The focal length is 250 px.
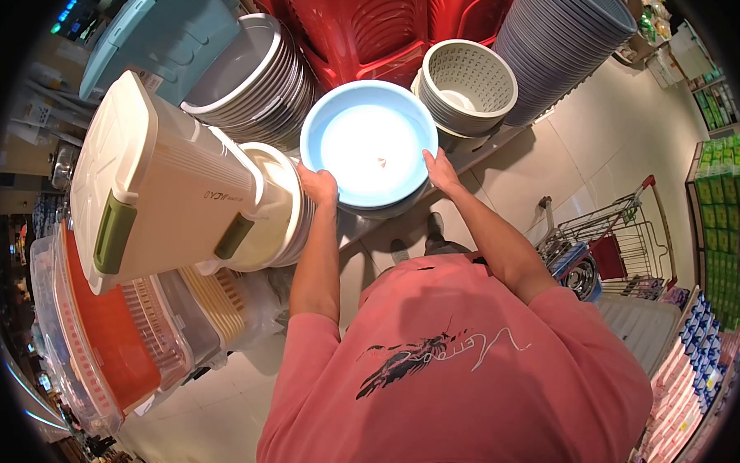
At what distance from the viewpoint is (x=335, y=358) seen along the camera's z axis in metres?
0.28

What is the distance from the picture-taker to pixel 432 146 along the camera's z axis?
1.866 feet

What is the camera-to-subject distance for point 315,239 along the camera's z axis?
449 mm

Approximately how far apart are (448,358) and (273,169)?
63.0 centimetres

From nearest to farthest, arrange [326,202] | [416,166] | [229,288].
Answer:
1. [326,202]
2. [416,166]
3. [229,288]

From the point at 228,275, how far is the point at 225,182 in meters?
0.47

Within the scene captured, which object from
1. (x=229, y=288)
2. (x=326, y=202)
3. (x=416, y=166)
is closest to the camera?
(x=326, y=202)

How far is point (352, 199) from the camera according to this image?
2.018 ft

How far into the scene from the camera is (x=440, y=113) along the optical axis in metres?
0.58

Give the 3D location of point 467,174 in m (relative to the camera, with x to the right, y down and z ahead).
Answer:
(0.597, -0.355, 1.446)

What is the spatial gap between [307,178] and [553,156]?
5.523 feet

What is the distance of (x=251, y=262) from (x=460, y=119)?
633 mm

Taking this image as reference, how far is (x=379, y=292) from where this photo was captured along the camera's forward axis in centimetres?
41.9

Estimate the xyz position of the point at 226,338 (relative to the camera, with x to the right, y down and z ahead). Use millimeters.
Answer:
(-381, 275, 540)

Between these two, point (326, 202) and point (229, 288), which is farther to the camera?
point (229, 288)

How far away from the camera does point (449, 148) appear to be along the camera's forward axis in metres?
0.85

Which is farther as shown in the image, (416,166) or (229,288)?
(229,288)

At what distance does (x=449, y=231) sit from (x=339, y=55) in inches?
43.78

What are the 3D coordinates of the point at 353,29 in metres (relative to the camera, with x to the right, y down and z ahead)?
(-0.039, -0.457, 0.431)

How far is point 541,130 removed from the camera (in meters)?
1.36

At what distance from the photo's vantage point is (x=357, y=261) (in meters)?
1.49

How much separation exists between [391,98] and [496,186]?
1110 mm
